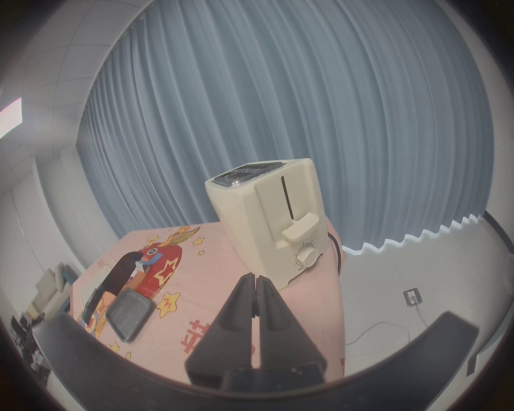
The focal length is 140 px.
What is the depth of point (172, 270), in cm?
29.3
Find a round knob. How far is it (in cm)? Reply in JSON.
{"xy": [306, 256], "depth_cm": 16.9}
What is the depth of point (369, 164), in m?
0.662
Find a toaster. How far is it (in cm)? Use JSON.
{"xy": [268, 214], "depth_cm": 14.6}
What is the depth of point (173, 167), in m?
1.013
